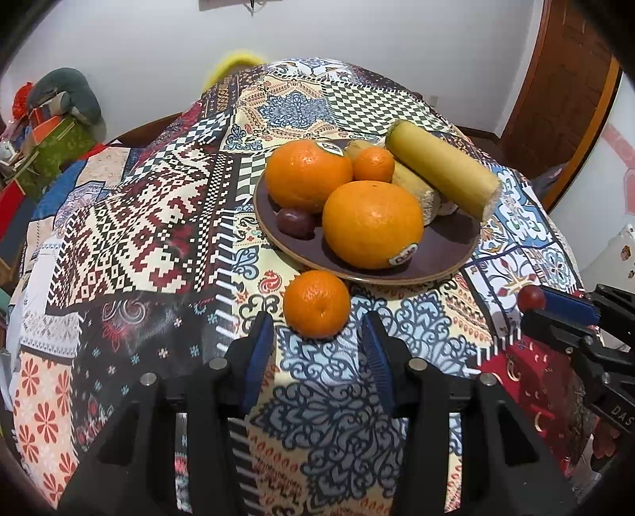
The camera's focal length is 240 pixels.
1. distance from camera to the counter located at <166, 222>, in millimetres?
160 mm
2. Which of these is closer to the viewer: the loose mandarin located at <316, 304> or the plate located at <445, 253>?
The loose mandarin
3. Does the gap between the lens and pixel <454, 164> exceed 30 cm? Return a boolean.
False
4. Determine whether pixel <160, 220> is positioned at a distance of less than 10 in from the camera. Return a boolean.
True
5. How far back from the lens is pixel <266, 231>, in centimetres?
16.2 cm
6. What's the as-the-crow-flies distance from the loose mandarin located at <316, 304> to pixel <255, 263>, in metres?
0.056 m
